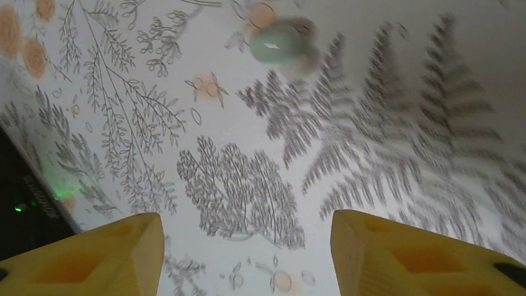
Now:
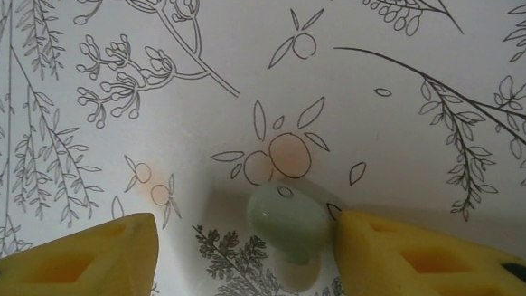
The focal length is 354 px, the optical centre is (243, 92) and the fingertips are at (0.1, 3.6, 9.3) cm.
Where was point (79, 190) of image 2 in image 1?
[173, 119]
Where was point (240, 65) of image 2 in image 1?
out of view
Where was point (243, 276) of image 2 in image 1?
[276, 104]
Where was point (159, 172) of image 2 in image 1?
[205, 76]
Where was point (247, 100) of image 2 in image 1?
[227, 4]
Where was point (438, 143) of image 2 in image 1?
out of view
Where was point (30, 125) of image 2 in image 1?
[133, 102]
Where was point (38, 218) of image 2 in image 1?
[160, 153]
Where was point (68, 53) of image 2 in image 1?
[133, 48]
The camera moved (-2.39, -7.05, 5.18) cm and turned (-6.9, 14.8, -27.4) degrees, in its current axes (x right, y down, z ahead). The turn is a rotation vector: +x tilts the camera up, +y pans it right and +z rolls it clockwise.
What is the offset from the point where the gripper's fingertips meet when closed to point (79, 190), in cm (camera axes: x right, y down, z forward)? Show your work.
In image 1: (173, 119)
Lens distortion: small
Without the rotation = (173, 119) rotated by (6.9, -14.8, 27.4) degrees = (79, 17)
Disparity in y = 17 − 190 = -173 px
Pixels from centre = 17 − 92 = -75 px
Depth = (focal length × move down − pixels from centre × move ahead) ÷ disparity = (354 × (-7.05) − (-75) × 5.18) ÷ (-173) = (-2495.7 − (-388.5)) ÷ (-173) = -2107.2 ÷ (-173) = 12.2 cm
Right of the camera = (x − centre x) × depth ÷ focal length = (79 − 243) × 12.2 ÷ 354 = -5.7 cm
Down from the camera = (y − centre y) × depth ÷ focal length = (190 − 92) × 12.2 ÷ 354 = 3.4 cm
From the fingertips = (right, down, depth) − fingertips = (-5.7, 3.4, 12.2) − (0.1, 3.6, 9.3) = (-5.8, -0.2, 2.9) cm
Would the fingertips close on that exact spot? no
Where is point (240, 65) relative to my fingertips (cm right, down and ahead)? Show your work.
In image 1: out of view, so can't triangulate
Depth by eye ≈ 10.2 cm
Right of the camera = (x − centre x) × depth ÷ focal length = (240 − 243) × 10.2 ÷ 354 = -0.1 cm
Down from the camera = (y − centre y) × depth ÷ focal length = (65 − 92) × 10.2 ÷ 354 = -0.8 cm
From the fingertips = (right, down, depth) − fingertips = (-0.1, -0.8, 10.2) − (0.1, 3.6, 9.3) = (-0.2, -4.4, 0.9) cm
Would the fingertips close on that exact spot? no
